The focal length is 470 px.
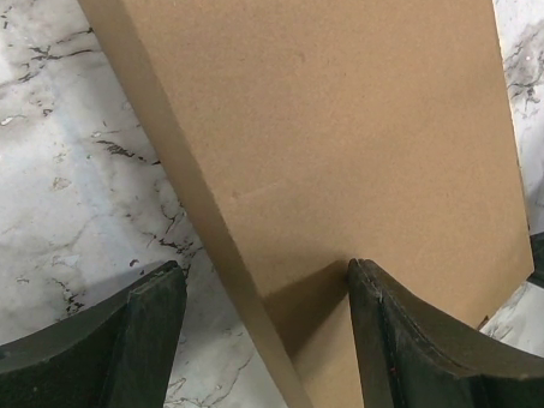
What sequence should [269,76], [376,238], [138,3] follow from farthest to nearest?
[376,238]
[269,76]
[138,3]

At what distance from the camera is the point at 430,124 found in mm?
161

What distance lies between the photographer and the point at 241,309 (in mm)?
158

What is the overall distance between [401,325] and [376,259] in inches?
2.61

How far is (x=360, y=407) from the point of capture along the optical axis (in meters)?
0.161

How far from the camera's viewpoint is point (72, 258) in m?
0.135

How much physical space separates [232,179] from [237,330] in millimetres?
69

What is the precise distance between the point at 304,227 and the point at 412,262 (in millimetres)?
52

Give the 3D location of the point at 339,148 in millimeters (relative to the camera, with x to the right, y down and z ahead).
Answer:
(20, -17, 140)

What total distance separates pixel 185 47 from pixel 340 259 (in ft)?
0.250

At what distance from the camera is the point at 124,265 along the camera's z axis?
0.143 metres

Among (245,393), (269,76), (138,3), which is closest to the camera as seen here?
(138,3)

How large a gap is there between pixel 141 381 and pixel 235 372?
0.236 feet

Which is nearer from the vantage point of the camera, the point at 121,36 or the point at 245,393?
the point at 121,36

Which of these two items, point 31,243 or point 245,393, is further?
point 245,393

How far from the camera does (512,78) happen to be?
24.2 cm

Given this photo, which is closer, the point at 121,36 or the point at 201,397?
the point at 121,36

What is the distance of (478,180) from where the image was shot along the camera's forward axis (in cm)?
18.2

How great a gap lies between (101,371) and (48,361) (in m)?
0.015

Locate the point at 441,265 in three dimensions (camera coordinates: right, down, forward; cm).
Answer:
(6.4, 2.3, 17.6)

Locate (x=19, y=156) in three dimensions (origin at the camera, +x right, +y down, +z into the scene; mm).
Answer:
(-66, -12, 124)

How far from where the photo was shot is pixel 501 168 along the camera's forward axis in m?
0.190

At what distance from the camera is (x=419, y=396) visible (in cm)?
7.3
